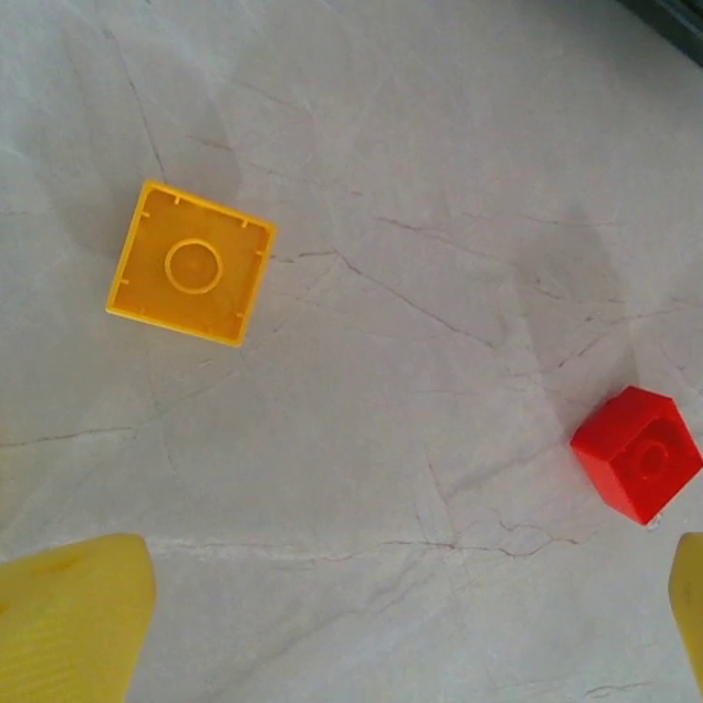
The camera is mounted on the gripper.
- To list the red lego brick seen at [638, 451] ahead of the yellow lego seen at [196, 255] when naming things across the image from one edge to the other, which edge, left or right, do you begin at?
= right
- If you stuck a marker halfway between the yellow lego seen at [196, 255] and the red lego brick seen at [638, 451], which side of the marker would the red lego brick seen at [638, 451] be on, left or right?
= right
